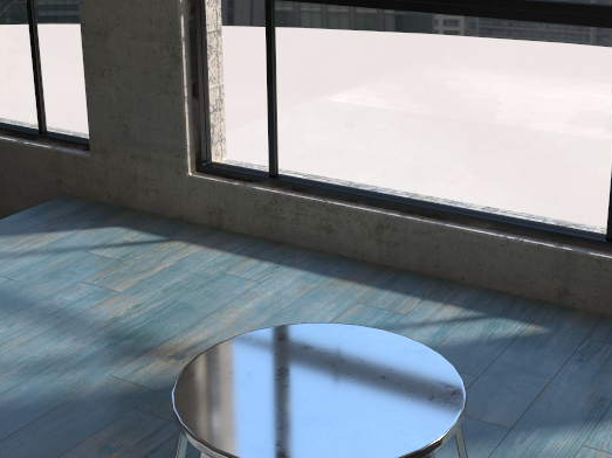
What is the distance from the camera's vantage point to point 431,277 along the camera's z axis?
3.19 m

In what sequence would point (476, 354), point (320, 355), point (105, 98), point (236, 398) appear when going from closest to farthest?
point (236, 398)
point (320, 355)
point (476, 354)
point (105, 98)

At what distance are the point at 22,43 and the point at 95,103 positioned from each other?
466 mm

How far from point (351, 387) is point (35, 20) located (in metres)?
2.74

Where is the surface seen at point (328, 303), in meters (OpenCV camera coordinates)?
(0.06, 0.21, 3.02)

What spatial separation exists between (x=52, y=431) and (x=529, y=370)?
1169 mm

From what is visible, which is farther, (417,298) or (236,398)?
(417,298)

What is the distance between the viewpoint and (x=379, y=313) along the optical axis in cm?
295

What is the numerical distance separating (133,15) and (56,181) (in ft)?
2.65

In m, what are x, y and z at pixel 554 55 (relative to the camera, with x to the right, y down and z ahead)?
(0.69, -0.48, 2.85)

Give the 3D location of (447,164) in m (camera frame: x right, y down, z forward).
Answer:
(0.43, -0.20, 3.13)

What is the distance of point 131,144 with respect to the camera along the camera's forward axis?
3.72 metres

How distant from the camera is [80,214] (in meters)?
3.76

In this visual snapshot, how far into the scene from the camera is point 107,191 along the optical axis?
386cm

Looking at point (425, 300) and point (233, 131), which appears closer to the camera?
point (425, 300)

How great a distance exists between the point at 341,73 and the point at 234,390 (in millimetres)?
1815

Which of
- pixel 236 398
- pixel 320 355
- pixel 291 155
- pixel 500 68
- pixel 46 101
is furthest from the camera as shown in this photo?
pixel 46 101

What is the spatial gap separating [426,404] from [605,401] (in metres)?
1.09

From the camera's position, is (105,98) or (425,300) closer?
(425,300)

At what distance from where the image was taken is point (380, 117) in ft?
10.5

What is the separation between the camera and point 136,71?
360 centimetres

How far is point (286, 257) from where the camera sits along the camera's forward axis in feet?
11.0

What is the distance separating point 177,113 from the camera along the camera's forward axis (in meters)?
3.56
